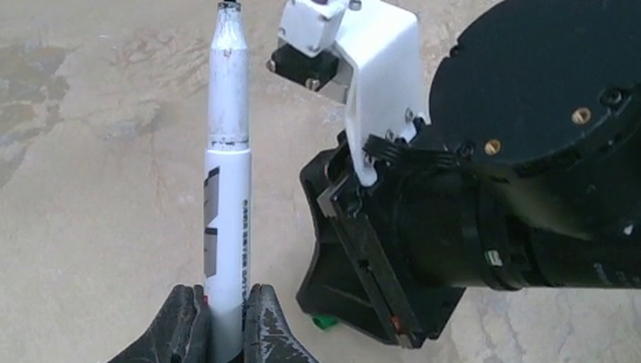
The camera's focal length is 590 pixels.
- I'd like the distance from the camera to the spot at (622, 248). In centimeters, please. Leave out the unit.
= 20.3
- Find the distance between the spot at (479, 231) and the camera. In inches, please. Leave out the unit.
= 9.1
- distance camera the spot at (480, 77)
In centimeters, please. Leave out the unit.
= 16.9
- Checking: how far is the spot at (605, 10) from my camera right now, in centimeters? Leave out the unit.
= 15.3
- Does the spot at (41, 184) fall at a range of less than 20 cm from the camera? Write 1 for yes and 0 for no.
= 0
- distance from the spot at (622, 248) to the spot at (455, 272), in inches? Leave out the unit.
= 2.6
